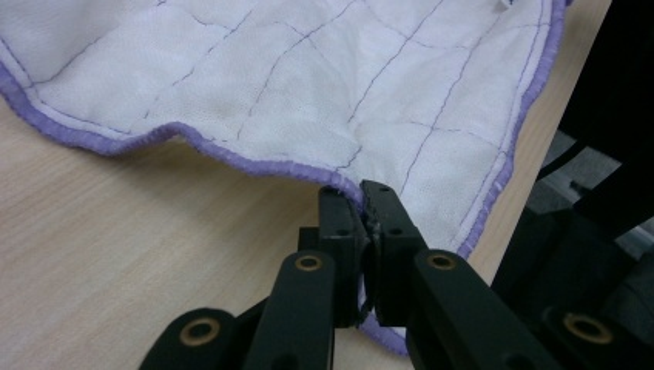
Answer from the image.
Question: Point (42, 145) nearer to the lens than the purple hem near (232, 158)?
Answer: No

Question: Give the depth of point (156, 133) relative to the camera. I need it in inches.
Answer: 3.9 inches

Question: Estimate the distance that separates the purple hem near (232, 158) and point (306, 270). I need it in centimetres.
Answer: 4.5 centimetres

